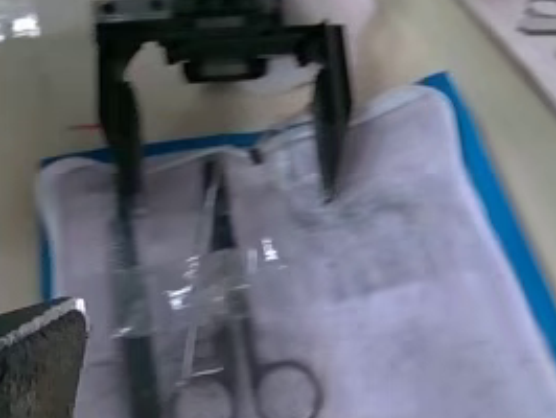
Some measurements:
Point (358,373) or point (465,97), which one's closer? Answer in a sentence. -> It looks like point (358,373) is nearer.
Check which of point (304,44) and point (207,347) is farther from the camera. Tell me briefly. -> Point (304,44), I'd say.
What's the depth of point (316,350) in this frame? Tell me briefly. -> Somewhere near 0.281 m.
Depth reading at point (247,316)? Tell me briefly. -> Maybe 0.289 m.
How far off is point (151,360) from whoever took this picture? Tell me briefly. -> 0.274 m.
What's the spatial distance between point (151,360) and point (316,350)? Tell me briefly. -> ~0.057 m
